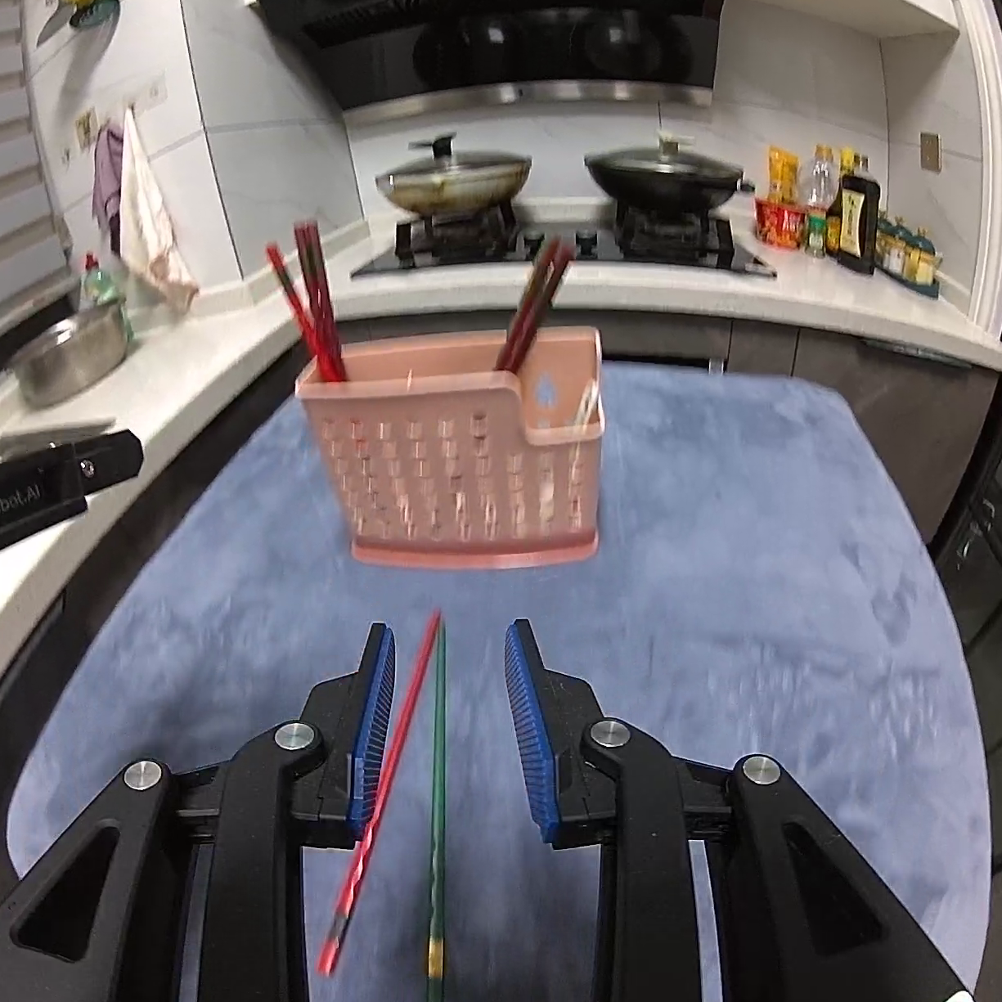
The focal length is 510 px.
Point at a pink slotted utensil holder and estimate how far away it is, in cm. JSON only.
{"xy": [462, 465], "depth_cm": 31.2}
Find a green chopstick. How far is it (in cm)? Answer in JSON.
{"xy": [438, 784], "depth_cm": 25.0}
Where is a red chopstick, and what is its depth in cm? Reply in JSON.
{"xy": [407, 717], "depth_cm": 28.4}
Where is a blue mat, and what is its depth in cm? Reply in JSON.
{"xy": [732, 620], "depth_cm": 29.5}
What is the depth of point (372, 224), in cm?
122.4
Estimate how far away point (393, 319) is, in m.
0.80
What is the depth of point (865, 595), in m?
0.28
